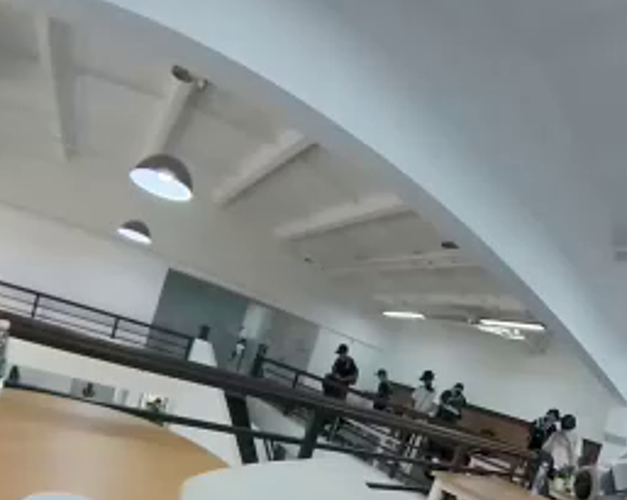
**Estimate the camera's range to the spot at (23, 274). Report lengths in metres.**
5.375

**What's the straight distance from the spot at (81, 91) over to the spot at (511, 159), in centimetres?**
497.0

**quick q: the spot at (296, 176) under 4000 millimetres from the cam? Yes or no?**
no

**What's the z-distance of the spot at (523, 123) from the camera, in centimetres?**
261.8

